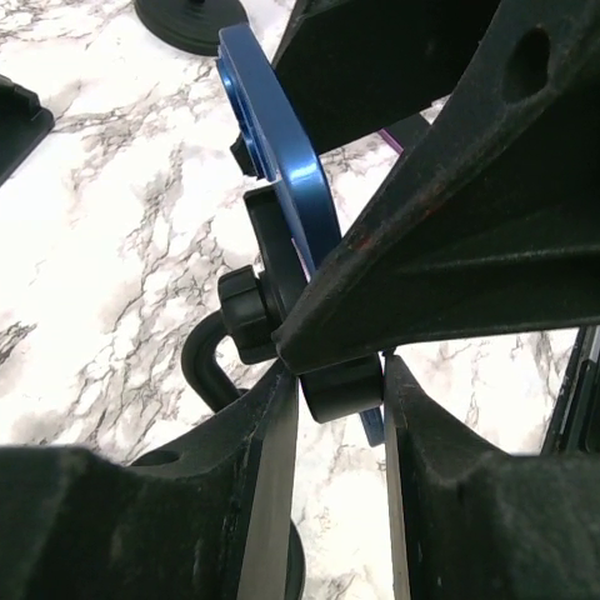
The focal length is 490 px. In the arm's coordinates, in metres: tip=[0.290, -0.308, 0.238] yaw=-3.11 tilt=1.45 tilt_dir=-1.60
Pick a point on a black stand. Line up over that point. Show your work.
Black stand: at (4, 118)
Spot straight below the gripper: (343, 367)
Offset right in the image ≈ -0.202 m
Offset up in the image ≈ 0.249 m
Image right, in the arm's axes = (cos(yaw), sin(yaw)) = (cos(-3.11), sin(-3.11)) = (-1.000, -0.032)
Image up, in the arm's axes = (-sin(yaw), cos(yaw)) = (0.032, -1.000)
Move = offset right × image right + offset up × image up = -0.202 × (-1.000, -0.032) + 0.249 × (0.032, -1.000) = (0.210, -0.243) m
New position = tip + move = (0.290, -0.308) + (0.210, -0.243) = (0.500, -0.551) m
Distance to move = √(0.210² + (-0.243)²) = 0.321 m
Lined up already (within 0.02 m)? 0.321 ≥ 0.02, so no
